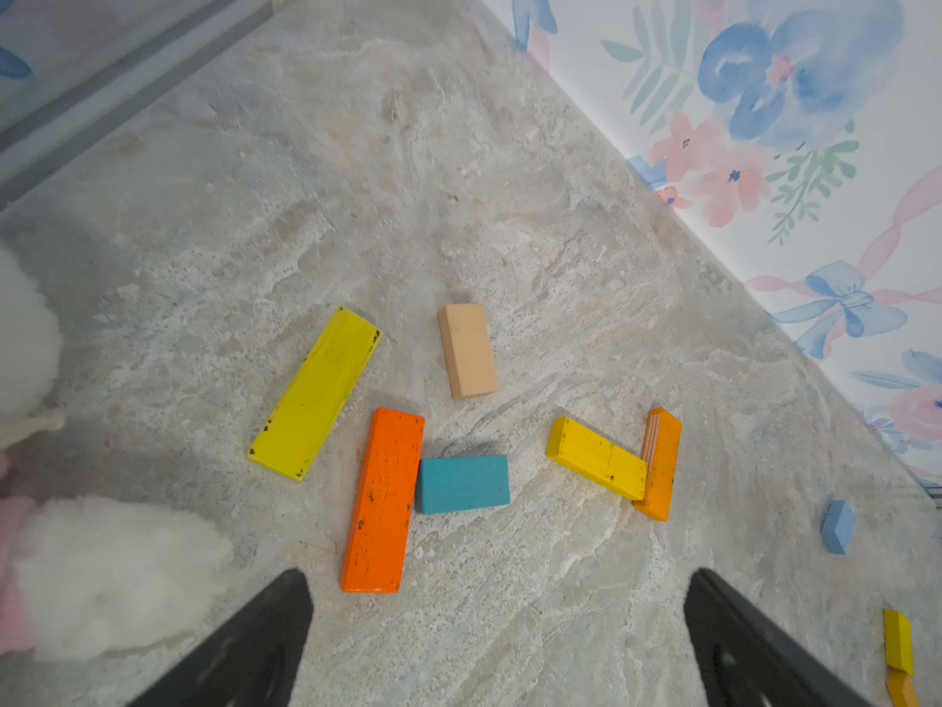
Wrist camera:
[INFO] gripper opening for the bare wood block at 463,325 (cm): 3.2
[INFO] gripper opening for the red-orange block at 373,553 (cm): 3.0
[INFO] the bare wood block at 463,325 range from camera (cm): 26.6
[INFO] length of the teal block at 459,484 (cm): 5.9
[INFO] the lemon-yellow brick at 899,631 observed depth (cm): 48.3
[INFO] length (the bare wood block at 463,325) (cm): 5.9
